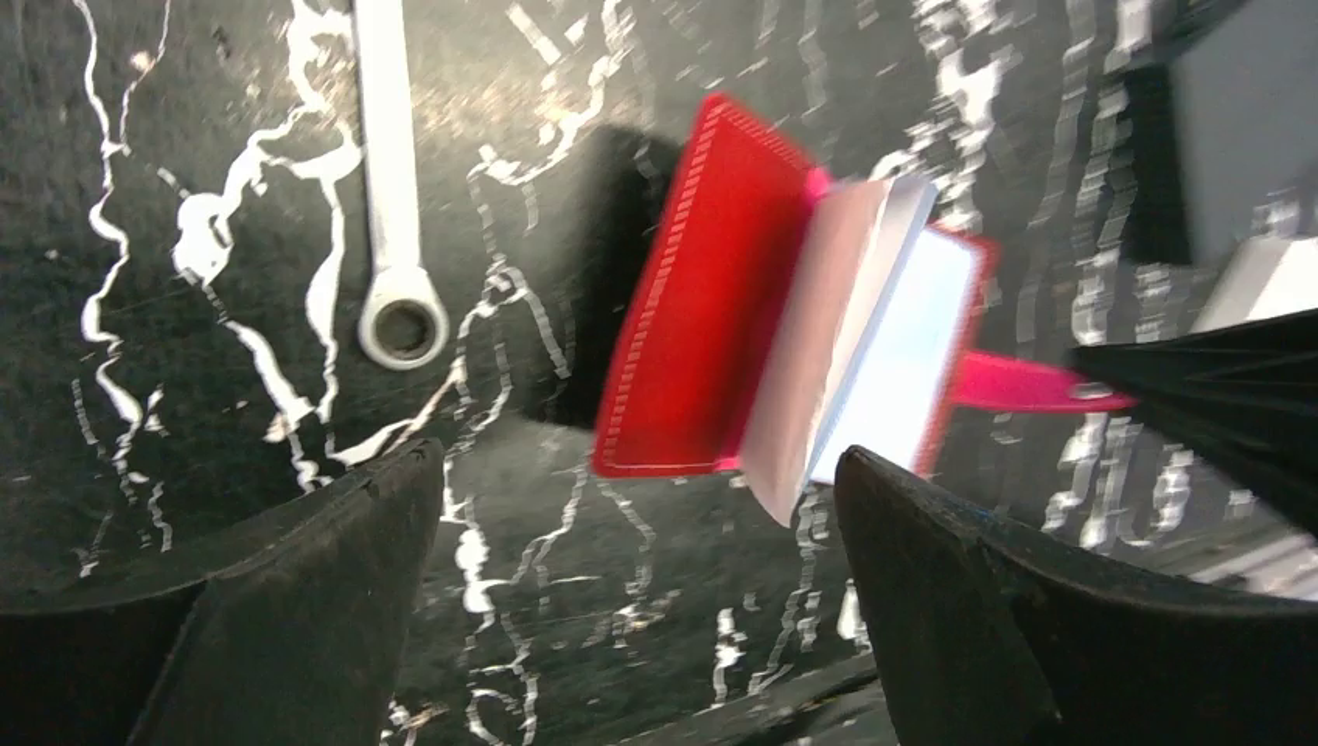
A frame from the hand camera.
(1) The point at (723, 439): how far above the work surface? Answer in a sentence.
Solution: Its height is 30 mm.
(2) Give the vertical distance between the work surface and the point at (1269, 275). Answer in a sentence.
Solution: Its height is 16 mm.
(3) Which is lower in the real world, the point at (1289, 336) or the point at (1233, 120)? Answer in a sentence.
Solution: It's the point at (1233, 120).
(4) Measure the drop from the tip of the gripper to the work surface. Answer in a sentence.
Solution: The tips are 63 mm up.
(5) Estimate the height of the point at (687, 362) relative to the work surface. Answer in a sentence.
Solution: Its height is 34 mm.
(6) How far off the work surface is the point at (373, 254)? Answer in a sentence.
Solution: It's 0 mm up.
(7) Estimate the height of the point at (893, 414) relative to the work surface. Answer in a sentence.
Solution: Its height is 23 mm.
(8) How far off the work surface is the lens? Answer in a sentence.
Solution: It's 189 mm up.
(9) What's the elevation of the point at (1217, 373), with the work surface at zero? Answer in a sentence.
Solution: It's 87 mm up.
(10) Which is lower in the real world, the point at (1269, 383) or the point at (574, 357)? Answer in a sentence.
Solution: The point at (574, 357) is lower.
